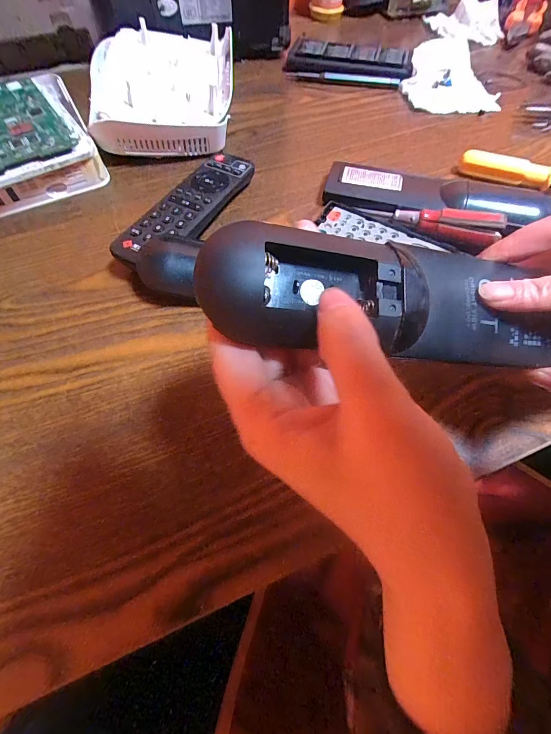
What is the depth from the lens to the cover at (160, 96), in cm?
36.7
